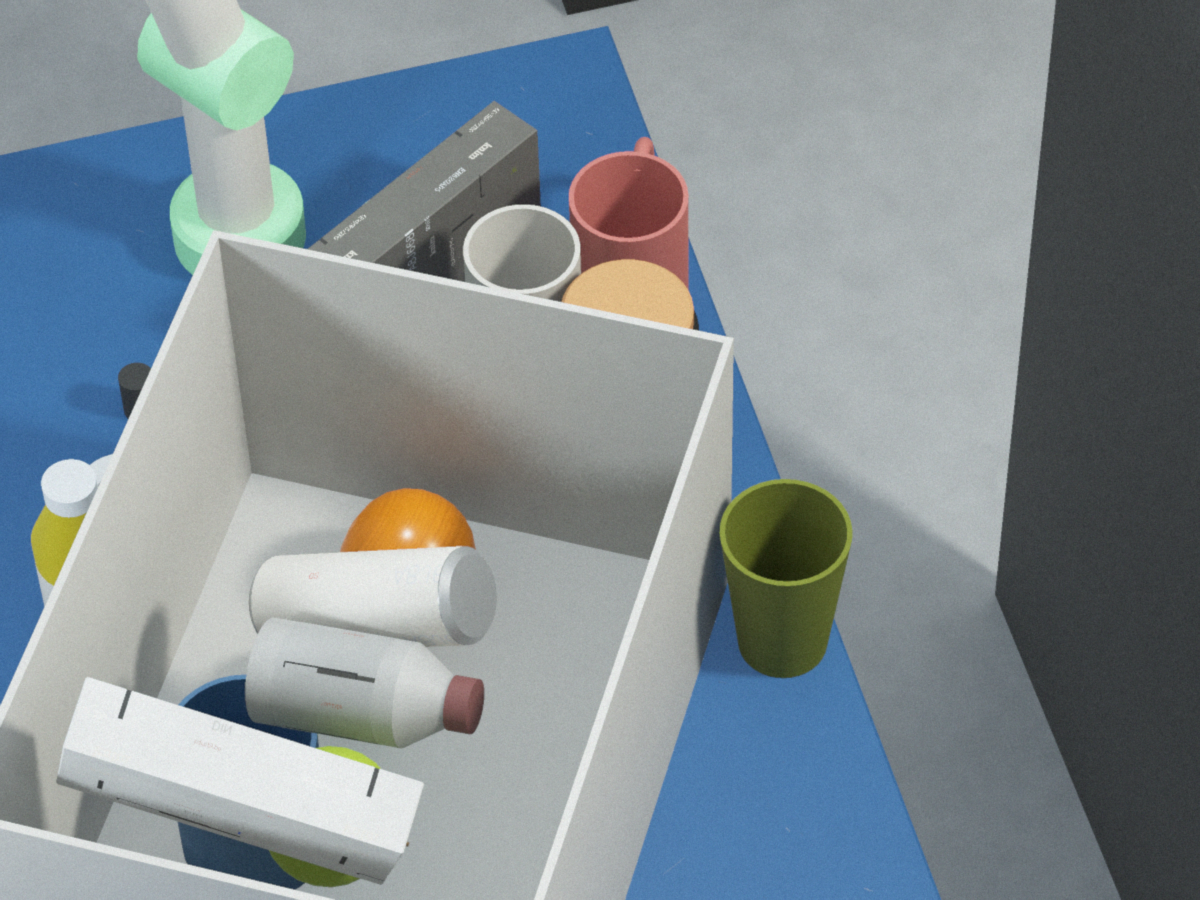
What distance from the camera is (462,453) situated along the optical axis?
235.7 centimetres

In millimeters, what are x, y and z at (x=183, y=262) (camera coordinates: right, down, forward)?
(-260, -117, 2528)

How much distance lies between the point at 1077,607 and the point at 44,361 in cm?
93.4

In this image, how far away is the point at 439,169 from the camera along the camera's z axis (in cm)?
246.1

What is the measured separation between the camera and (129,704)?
202.0 cm

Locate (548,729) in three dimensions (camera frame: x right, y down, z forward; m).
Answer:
(-0.029, 0.160, 2.317)

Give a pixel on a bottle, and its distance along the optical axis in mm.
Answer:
(356,685), 2145 mm

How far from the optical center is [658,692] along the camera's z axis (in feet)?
7.261

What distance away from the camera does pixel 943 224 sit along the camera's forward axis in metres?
3.574

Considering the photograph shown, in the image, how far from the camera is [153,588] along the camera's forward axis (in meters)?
2.281

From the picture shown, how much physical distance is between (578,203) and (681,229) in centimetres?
7.0

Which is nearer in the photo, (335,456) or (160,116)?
(335,456)

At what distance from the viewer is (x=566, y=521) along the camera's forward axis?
2381mm

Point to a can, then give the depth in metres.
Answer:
(381,593), 2.172 metres

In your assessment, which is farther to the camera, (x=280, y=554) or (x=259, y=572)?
(x=280, y=554)

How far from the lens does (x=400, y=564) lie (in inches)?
85.58

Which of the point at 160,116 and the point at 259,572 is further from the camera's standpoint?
the point at 160,116

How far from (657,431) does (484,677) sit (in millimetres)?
180

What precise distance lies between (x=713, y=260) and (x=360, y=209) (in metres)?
1.138
